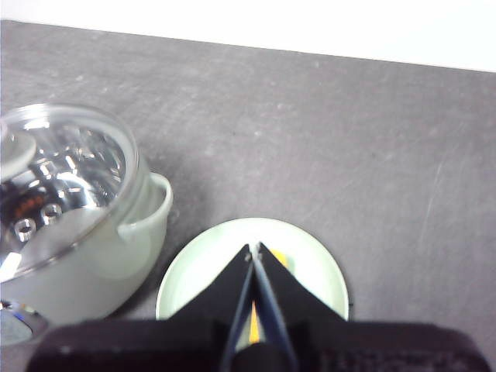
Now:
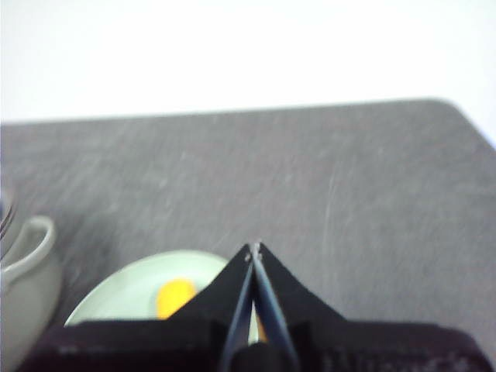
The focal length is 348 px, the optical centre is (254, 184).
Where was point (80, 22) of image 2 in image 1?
out of view
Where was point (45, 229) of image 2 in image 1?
[163, 188]
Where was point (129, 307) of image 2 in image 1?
[222, 261]
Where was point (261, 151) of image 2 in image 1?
[364, 115]
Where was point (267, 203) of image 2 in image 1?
[364, 180]
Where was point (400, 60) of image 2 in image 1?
out of view
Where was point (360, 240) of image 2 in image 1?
[461, 247]
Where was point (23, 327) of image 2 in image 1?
[138, 268]
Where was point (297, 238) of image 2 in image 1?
[392, 228]
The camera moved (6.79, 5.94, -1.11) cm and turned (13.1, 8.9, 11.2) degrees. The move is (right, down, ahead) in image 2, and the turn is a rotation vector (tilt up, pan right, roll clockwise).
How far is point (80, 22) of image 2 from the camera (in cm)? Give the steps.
In image 1: out of view, so can't triangulate
Depth by eye ~ 72.1 cm
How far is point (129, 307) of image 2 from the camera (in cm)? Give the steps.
In image 1: (222, 261)
Lens distortion: small
Corrected for the turn = (222, 261) rotated by (-13.1, -8.9, -11.2) degrees = (187, 364)
Disparity in x = 187 - 129 = 58 px
Pixels from centre = 187 - 254 = -67 px
Depth = (focal length * move right - pixels from centre * move ahead) / disparity = (348 * 6.79 - (-67) * (-1.11)) / 58 = (2362.92 - 74.37) / 58 = 2288.55 / 58 = 39.5 cm
